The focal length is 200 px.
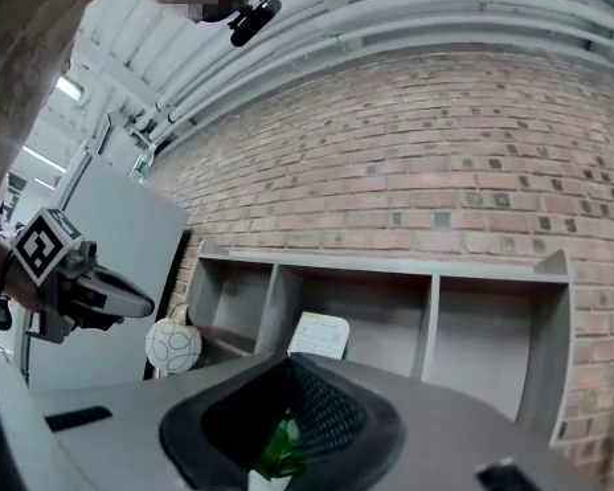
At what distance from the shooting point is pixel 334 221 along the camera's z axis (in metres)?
0.590

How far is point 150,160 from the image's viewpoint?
2.439ft

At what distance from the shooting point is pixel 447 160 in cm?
50.1

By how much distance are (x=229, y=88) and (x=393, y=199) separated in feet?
4.691

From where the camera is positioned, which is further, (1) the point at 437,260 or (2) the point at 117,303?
(1) the point at 437,260

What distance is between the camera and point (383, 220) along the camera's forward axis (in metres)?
0.526

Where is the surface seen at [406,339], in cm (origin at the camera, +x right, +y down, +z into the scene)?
(22.0, 20.1, 38.6)

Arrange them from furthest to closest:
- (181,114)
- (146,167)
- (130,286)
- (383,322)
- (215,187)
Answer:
1. (181,114)
2. (215,187)
3. (146,167)
4. (383,322)
5. (130,286)

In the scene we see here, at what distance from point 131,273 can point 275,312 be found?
668mm

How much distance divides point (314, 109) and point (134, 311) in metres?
1.051

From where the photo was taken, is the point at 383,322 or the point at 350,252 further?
the point at 350,252

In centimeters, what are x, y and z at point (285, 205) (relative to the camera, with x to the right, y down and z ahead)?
(-7.7, -14.4, 70.5)

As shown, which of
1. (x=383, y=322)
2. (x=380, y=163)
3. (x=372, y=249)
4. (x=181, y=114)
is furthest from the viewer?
(x=181, y=114)

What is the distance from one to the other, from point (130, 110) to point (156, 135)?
2.944 ft

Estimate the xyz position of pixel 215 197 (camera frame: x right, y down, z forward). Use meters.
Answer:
(-0.473, -0.253, 0.954)

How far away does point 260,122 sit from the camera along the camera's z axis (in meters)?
1.067

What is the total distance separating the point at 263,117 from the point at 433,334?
51.23 inches

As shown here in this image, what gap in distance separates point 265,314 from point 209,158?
1229 millimetres

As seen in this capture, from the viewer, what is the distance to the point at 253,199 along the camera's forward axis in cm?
80.0

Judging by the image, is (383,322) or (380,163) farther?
(380,163)

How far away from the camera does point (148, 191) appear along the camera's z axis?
2.256 ft

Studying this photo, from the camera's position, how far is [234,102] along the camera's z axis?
146.9 centimetres

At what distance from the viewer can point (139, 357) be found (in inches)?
24.27
